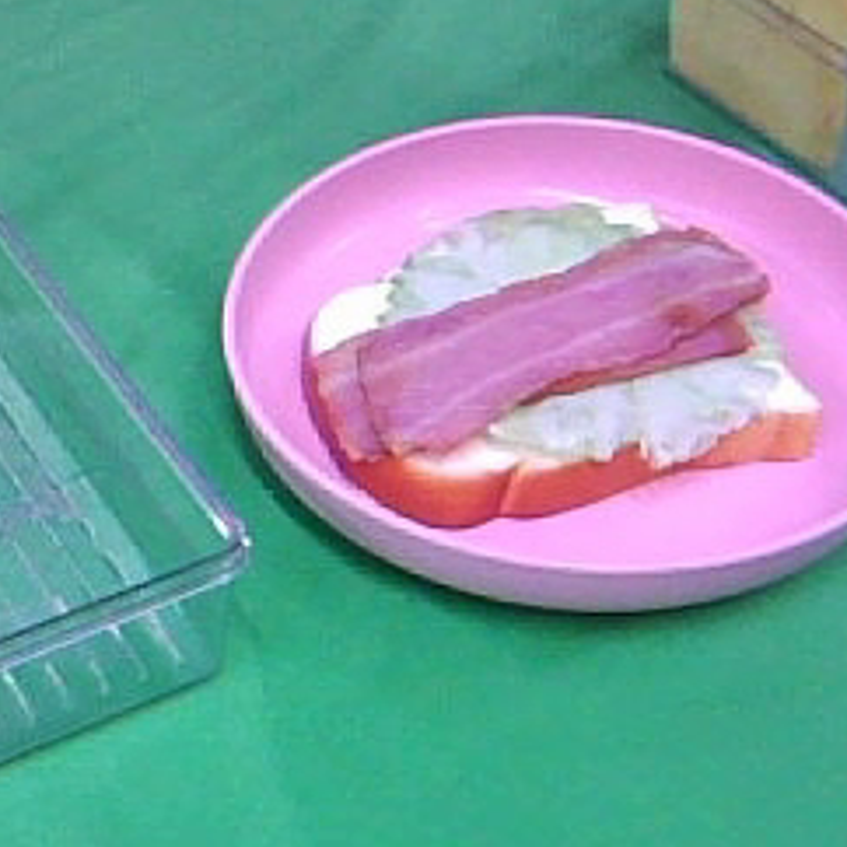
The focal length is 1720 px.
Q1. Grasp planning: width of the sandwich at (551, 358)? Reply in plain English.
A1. The real-world width of the sandwich at (551, 358) is close to 14.2 centimetres.

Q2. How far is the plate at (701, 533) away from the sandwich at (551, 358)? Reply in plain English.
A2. Between the plate at (701, 533) and the sandwich at (551, 358), the distance is 6.6 centimetres.

